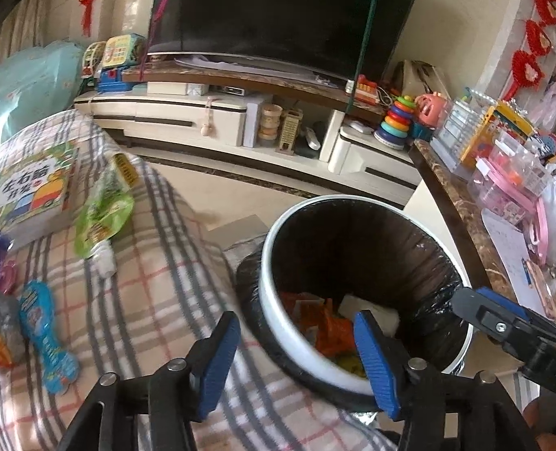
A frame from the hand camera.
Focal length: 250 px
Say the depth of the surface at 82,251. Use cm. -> 17.8 centimetres
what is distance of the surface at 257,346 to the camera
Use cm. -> 15.3 centimetres
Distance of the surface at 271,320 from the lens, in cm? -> 16.0 centimetres
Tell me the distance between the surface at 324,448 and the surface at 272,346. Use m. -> 0.080 metres
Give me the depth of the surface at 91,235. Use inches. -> 6.8 inches
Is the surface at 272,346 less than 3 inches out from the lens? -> No
